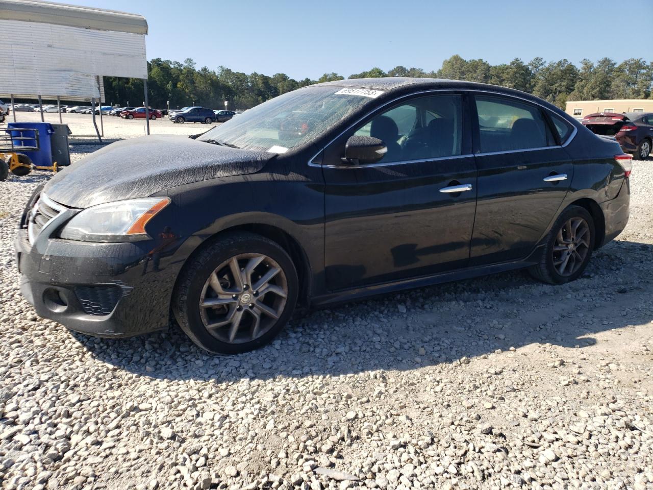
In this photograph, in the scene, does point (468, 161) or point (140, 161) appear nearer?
point (140, 161)

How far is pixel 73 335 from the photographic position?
337 centimetres

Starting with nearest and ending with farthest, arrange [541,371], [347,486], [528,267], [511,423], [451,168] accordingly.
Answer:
[347,486] → [511,423] → [541,371] → [451,168] → [528,267]

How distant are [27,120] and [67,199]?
42.0m

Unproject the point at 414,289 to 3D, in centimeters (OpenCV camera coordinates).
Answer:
(77, 38, 448)

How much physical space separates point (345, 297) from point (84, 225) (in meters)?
1.70

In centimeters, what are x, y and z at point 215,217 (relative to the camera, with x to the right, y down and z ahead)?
(-64, -16, 298)

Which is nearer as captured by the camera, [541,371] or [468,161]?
[541,371]

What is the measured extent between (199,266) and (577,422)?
2.24 m

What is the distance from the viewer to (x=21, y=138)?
10875 mm

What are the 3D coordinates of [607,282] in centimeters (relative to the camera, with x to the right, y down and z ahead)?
(275, 36, 501)

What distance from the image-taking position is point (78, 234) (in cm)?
287

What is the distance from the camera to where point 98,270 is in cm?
279

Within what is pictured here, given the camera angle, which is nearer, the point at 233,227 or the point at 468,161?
the point at 233,227

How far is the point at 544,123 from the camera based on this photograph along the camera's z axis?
14.9 feet

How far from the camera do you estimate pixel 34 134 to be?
11266 mm

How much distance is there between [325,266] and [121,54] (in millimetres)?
18381

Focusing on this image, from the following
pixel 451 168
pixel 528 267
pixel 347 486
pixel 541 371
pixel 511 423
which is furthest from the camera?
pixel 528 267

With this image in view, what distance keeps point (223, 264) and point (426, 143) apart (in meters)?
1.80

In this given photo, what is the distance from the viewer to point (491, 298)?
4.48 m

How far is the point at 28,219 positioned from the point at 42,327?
73cm

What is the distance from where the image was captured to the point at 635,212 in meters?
8.05

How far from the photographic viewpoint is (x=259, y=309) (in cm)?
324
